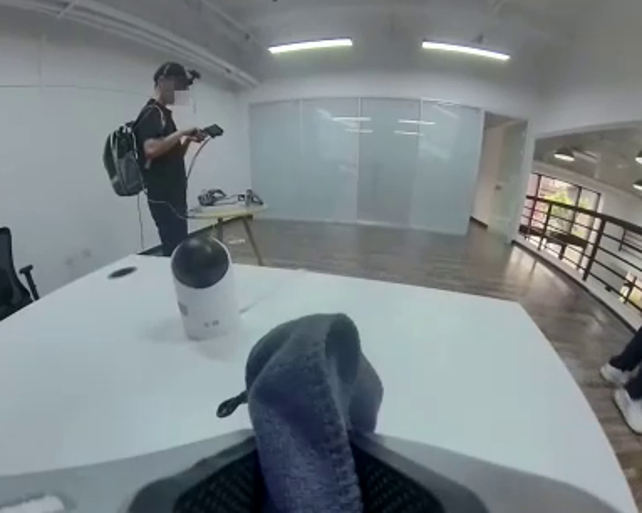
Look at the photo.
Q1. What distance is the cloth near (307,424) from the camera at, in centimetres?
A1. Looks like 7 centimeters.

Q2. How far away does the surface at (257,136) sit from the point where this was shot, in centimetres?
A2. 432 centimeters from the camera.

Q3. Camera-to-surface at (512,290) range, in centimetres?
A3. Depth: 207 centimeters.

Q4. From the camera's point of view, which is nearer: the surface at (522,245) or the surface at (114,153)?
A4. Going with the surface at (114,153).

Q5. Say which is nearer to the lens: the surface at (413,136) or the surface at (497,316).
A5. Pretty sure it's the surface at (497,316).

